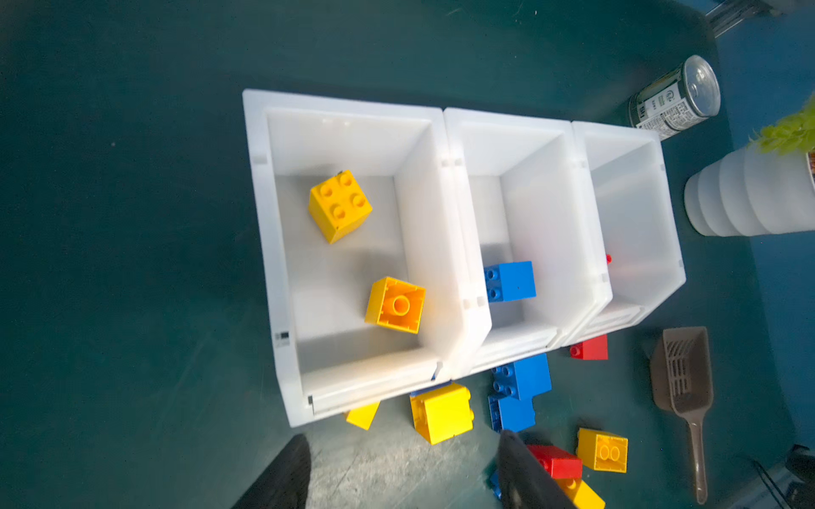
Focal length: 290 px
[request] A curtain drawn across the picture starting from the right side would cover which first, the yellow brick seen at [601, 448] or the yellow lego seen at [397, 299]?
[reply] the yellow brick
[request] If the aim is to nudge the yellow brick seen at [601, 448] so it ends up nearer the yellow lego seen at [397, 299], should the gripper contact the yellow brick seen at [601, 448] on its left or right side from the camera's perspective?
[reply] right
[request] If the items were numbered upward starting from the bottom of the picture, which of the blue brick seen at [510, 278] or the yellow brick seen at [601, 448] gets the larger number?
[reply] the blue brick
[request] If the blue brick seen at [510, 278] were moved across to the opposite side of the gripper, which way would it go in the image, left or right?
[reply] left
